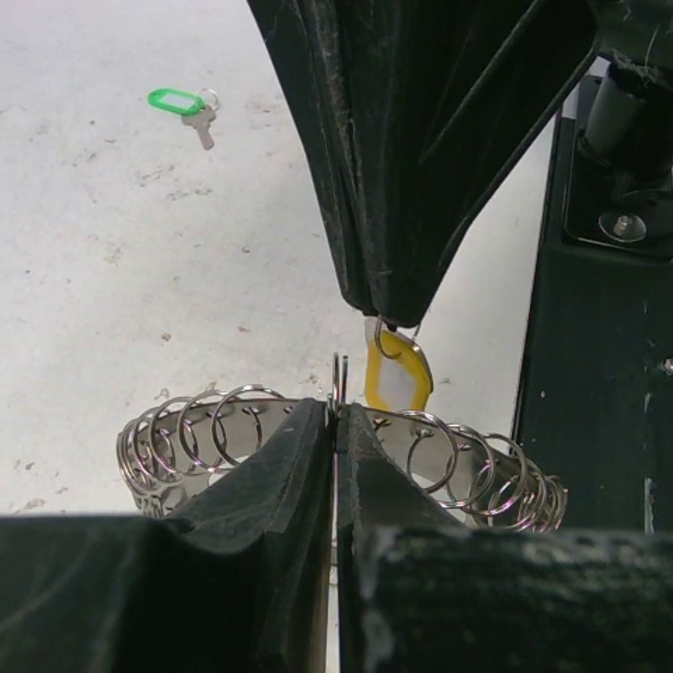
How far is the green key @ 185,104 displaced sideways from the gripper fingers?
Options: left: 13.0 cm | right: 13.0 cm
left: 13.0 cm
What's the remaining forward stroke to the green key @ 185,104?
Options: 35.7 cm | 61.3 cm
35.7 cm
